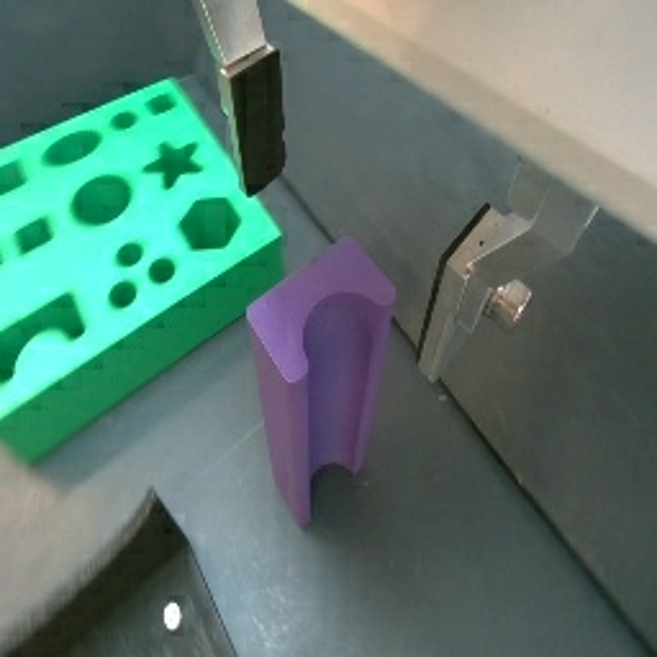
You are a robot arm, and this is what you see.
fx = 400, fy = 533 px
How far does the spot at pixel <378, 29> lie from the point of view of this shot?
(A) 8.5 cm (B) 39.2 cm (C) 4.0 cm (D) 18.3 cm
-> A
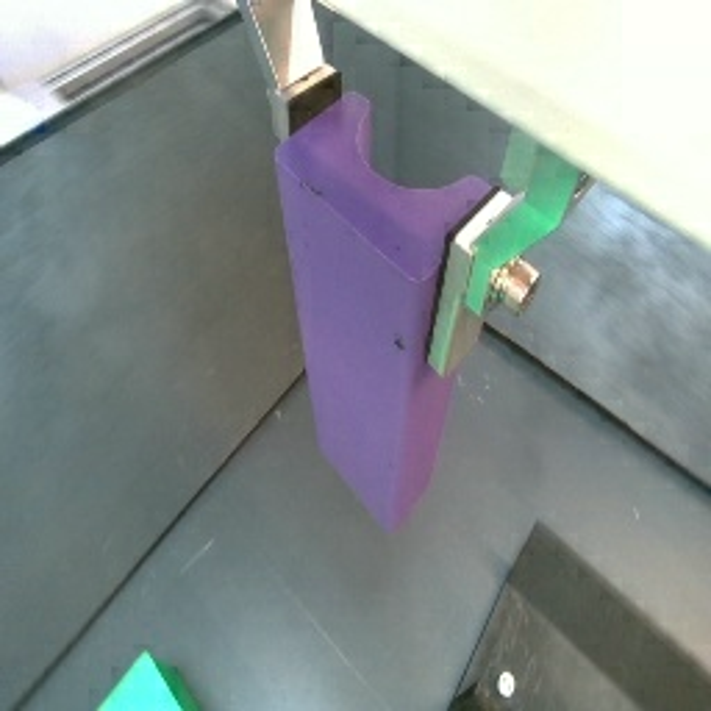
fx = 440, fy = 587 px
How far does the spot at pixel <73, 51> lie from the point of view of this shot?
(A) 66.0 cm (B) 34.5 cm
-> A
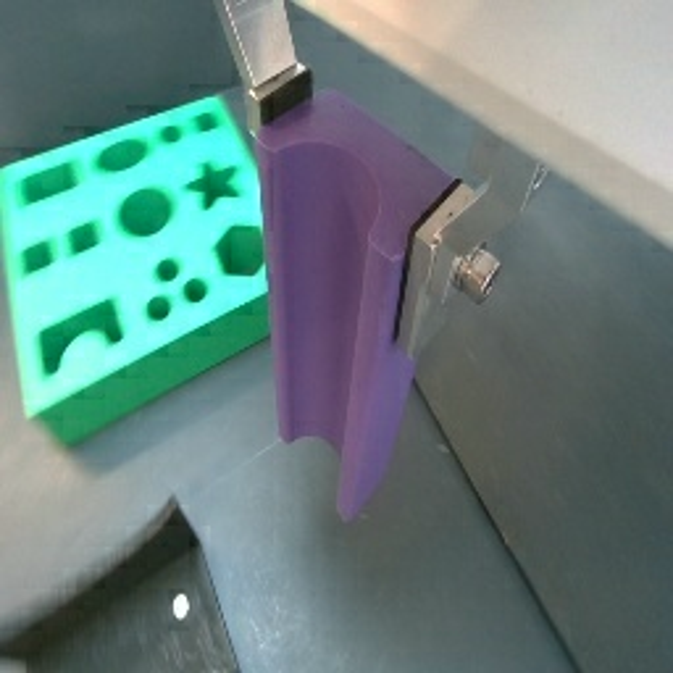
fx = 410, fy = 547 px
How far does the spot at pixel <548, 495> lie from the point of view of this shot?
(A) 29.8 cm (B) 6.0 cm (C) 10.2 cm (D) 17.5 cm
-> A
